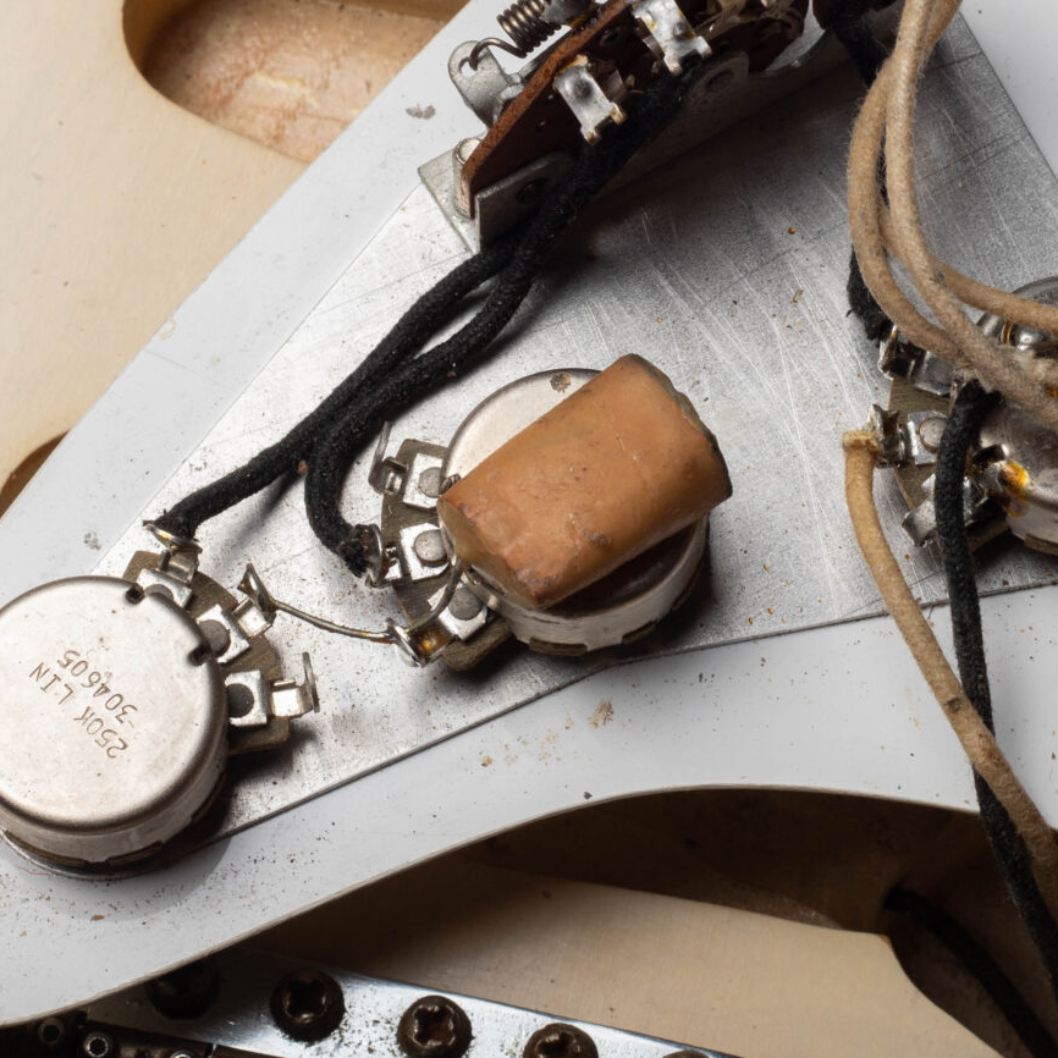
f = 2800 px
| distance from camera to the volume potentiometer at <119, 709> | 241 millimeters. |
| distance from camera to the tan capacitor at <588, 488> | 232 millimeters. |
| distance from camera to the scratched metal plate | 261 millimeters. |
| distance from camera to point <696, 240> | 264 millimeters. |
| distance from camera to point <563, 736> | 251 millimeters. |
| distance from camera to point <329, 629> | 252 millimeters. |
